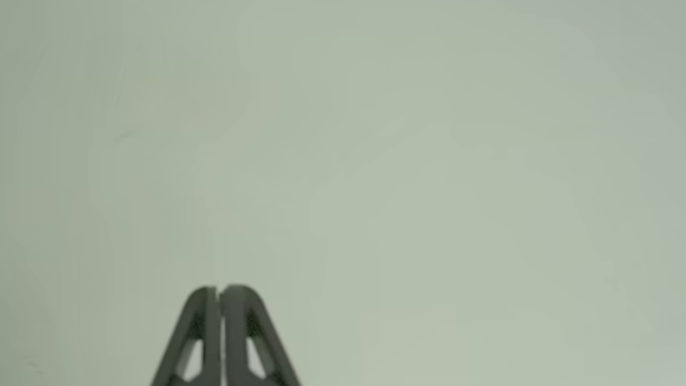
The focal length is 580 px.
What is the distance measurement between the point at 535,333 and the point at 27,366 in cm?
74.7

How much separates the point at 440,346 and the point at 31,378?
616 mm

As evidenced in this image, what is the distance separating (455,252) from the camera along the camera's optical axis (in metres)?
0.81

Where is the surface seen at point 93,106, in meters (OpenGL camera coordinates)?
(-0.293, 0.106, -0.653)

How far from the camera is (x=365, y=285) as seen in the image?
0.81 m

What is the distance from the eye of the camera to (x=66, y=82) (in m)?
0.64

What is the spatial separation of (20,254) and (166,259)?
201 mm

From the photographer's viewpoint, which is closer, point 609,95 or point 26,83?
point 26,83

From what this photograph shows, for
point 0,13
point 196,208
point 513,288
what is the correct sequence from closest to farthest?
point 0,13 → point 196,208 → point 513,288

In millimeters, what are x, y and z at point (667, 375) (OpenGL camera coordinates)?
(473, -272, -930)

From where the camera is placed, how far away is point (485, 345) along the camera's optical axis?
873mm

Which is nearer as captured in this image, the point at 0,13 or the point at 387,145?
the point at 0,13

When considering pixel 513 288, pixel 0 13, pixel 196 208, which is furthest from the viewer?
pixel 513 288

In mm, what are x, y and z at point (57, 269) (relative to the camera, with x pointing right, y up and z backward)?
(-385, -101, -720)

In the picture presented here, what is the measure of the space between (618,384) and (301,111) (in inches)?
25.11

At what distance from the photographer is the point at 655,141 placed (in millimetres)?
786

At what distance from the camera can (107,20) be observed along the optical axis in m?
0.62

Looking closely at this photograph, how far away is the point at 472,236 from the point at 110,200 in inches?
18.61

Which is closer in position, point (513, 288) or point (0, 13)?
point (0, 13)

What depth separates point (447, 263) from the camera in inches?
31.98

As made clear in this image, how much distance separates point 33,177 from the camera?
66.9 centimetres

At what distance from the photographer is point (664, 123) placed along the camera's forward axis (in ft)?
2.55

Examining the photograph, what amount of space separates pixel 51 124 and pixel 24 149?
1.95 inches
